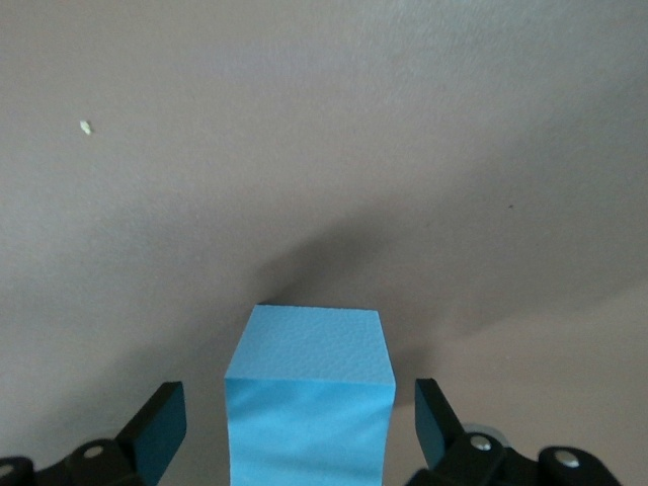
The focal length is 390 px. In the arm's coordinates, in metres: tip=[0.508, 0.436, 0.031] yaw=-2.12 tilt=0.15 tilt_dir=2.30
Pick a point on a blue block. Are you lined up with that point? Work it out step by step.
Blue block: at (309, 396)
Going straight down, the gripper lands at: (300, 387)
Offset right in the image: about 0.006 m
Offset up in the image: about 0.017 m (measured in the arm's xy plane; from this camera angle, the point appears below the landing spot)
Image right, in the arm's axes = (cos(yaw), sin(yaw)) = (cos(-2.12), sin(-2.12)) = (-0.522, -0.853)
Image up, in the arm's axes = (-sin(yaw), cos(yaw)) = (0.853, -0.522)
Move = offset right * image right + offset up * image up = 0.006 * (-0.522, -0.853) + 0.017 * (0.853, -0.522) = (0.011, -0.014) m
New position = tip + move = (0.508, 0.436) + (0.011, -0.014) = (0.519, 0.422) m
Length of the move = sqrt(0.011^2 + (-0.014)^2) = 0.018 m
Lined up (within 0.02 m)? 0.018 < 0.02, so yes
